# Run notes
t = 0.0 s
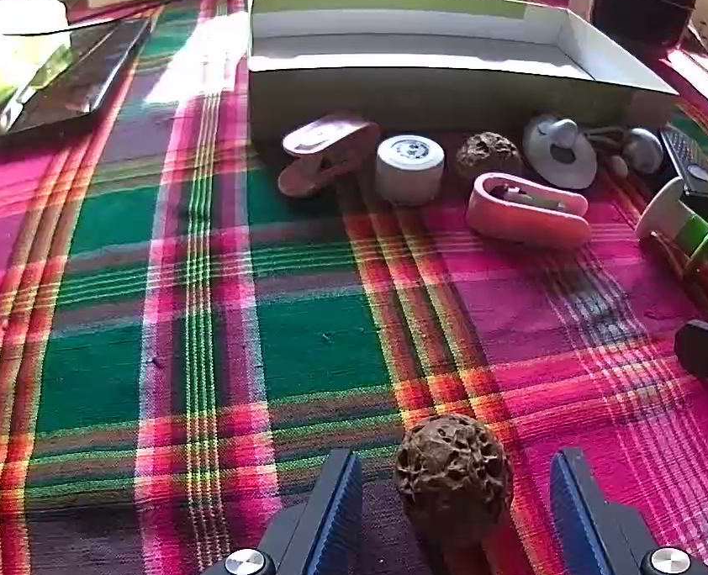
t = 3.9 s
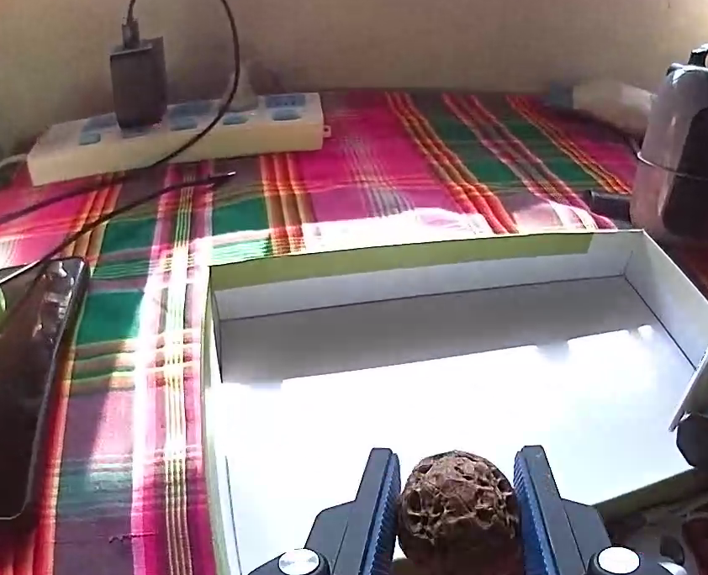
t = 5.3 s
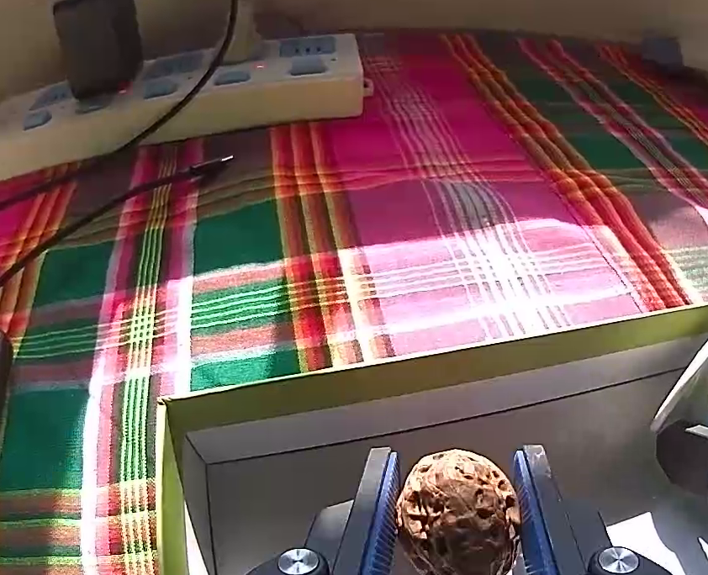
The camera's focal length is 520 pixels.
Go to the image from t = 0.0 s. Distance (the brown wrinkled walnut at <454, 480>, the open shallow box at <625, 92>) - 0.240 metres.
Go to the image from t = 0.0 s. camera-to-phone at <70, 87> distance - 0.280 metres.
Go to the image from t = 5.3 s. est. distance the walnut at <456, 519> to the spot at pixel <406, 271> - 0.109 metres.
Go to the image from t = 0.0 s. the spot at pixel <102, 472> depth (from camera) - 0.126 metres.
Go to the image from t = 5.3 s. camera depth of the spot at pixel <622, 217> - 0.213 metres.
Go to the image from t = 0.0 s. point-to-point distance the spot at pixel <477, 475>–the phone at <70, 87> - 0.323 metres.
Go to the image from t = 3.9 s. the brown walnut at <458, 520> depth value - 0.094 metres.
